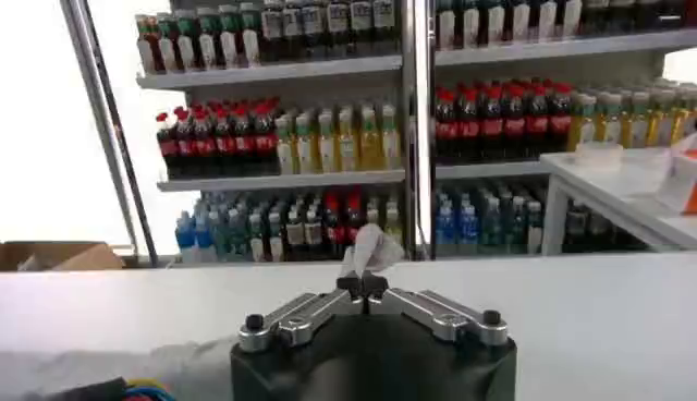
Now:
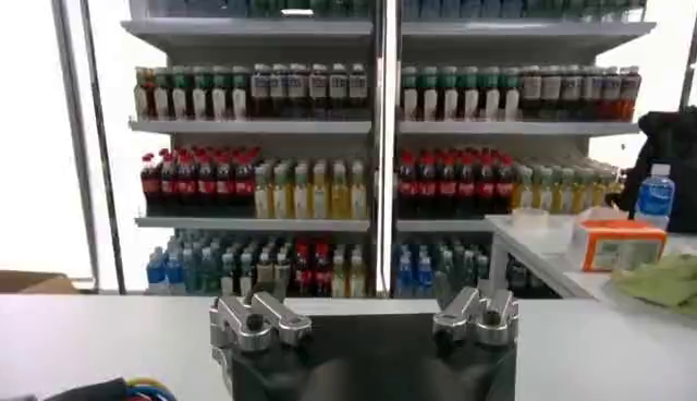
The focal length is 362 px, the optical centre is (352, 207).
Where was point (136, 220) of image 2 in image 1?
[159, 185]
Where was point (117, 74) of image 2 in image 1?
[123, 31]
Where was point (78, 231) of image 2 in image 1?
[111, 200]
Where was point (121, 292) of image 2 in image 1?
[152, 261]
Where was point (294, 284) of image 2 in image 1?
[327, 243]
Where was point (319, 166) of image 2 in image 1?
[345, 112]
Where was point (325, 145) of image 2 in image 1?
[351, 88]
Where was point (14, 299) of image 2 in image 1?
[17, 279]
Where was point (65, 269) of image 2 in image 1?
[104, 238]
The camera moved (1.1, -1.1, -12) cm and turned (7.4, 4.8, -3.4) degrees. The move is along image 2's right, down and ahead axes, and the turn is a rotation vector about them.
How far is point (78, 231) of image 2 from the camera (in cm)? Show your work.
Match in image 1: (111, 200)
Lens distortion: small
Without the rotation = (111, 200) rotated by (-7.4, -4.8, 3.4) degrees = (63, 232)
Disparity in x = 63 - 78 = -15 px
Pixels from centre = 63 - 352 = -289 px
Depth = (focal length * move right - pixels from centre * move ahead) / disparity = (362 * 1.1 - (-289) * (-12)) / (-15) = (398.2 - 3468) / (-15) = -3069.8 / (-15) = 204.7 cm
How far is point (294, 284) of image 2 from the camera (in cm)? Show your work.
Match in image 1: (327, 243)
Lens distortion: small
Without the rotation = (327, 243) rotated by (-7.4, -4.8, 3.4) degrees = (292, 289)
Disparity in y = 289 - 284 = 5 px, too small to triangulate
Depth by eye: about 141.1 cm
